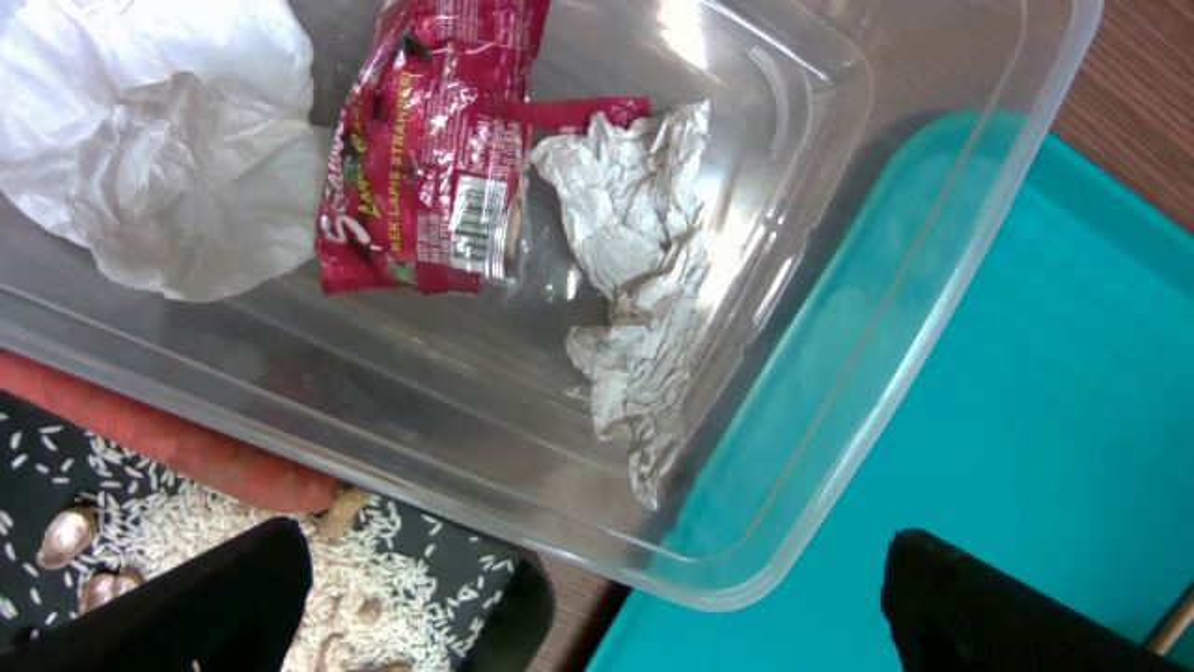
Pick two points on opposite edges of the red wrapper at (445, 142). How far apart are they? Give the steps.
Physical size ≈ 10.6 cm
Edge pixels: (320, 283), (542, 35)
Apparent size = √((542 - 320)² + (283 - 35)²) = 333 px
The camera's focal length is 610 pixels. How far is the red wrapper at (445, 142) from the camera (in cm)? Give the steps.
Depth = focal length · physical size / apparent size = 610 · 10.6 / 333 = 19.4 cm
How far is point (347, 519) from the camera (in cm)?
23.8
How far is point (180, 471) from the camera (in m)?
0.209
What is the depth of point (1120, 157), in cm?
26.3
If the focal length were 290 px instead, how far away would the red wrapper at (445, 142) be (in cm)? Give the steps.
Depth = focal length · physical size / apparent size = 290 · 10.6 / 333 = 9.2 cm
